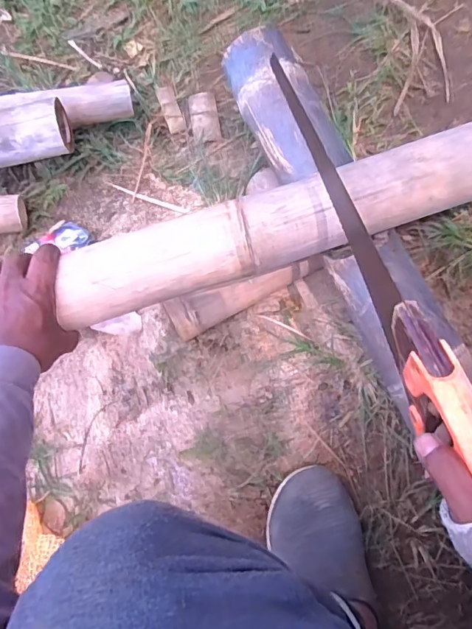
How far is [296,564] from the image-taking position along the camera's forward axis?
544mm

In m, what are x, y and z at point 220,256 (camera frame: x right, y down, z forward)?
(-0.017, -0.061, 0.496)

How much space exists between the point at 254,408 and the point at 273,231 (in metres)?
0.251

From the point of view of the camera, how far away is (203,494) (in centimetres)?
60.1

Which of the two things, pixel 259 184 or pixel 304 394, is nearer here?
pixel 304 394

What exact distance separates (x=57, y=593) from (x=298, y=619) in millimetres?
137

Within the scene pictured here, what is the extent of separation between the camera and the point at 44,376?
0.674 metres

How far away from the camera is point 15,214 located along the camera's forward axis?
73.5 centimetres

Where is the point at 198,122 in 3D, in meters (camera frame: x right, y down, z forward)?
(-0.067, -0.339, 0.828)

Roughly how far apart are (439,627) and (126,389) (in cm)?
48.1

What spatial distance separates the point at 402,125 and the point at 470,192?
0.346m

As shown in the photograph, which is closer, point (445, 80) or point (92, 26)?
point (445, 80)

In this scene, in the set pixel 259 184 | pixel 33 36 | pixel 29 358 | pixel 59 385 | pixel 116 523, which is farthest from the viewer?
pixel 33 36

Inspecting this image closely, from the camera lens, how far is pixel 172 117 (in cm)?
84.2

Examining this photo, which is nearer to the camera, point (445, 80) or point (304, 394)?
point (304, 394)

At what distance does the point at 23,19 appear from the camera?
0.921 m

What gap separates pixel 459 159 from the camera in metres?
0.501

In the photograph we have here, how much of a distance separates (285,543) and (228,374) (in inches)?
8.65

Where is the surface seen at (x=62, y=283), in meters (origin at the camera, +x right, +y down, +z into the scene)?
(-0.180, -0.032, 0.487)

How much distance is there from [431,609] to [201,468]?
316 mm

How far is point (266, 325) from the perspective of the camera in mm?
656

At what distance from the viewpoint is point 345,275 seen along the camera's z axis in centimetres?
56.6

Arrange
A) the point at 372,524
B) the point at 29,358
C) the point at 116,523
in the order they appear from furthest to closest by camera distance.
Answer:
1. the point at 372,524
2. the point at 29,358
3. the point at 116,523
